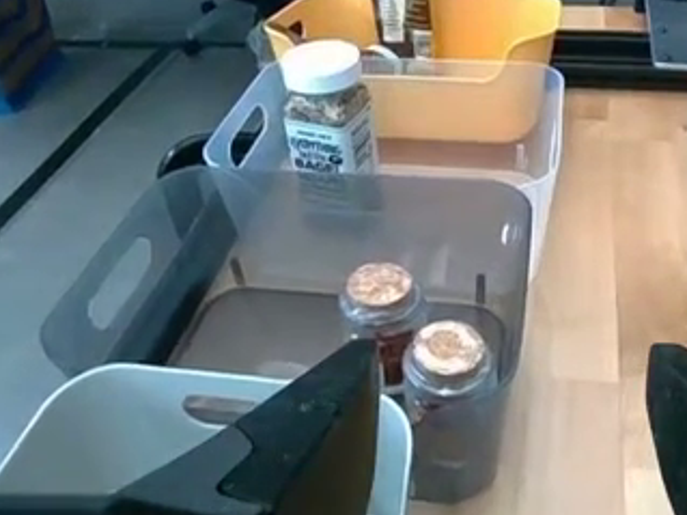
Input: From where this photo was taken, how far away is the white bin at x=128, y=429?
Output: I'd estimate 297 millimeters.
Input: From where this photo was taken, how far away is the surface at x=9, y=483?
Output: I'd estimate 258 millimeters.
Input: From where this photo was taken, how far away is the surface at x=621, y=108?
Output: I'd estimate 531 millimeters.
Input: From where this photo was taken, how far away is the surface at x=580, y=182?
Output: I'd estimate 468 millimeters.
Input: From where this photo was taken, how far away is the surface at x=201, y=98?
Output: I'd estimate 2449 millimeters.
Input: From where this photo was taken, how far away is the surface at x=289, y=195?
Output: I'd estimate 387 millimeters.
